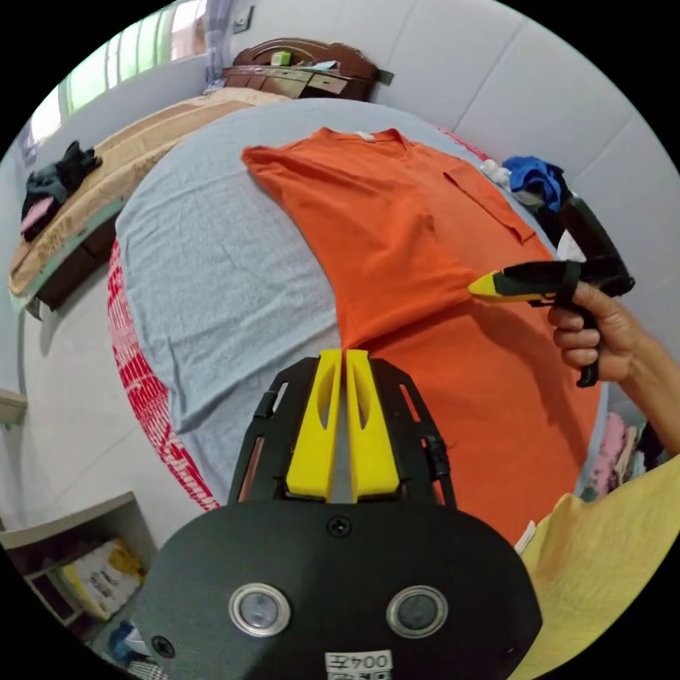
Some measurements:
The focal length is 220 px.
lens-to-surface at (x=501, y=343) distance	246mm.
the surface at (x=277, y=225) range from camera	233mm.
the surface at (x=232, y=398) depth estimate	160mm.
depth at the surface at (x=432, y=298)	229mm.
direct distance the surface at (x=432, y=298)–the surface at (x=277, y=225)	195mm.
the surface at (x=295, y=236) z-depth	233mm.
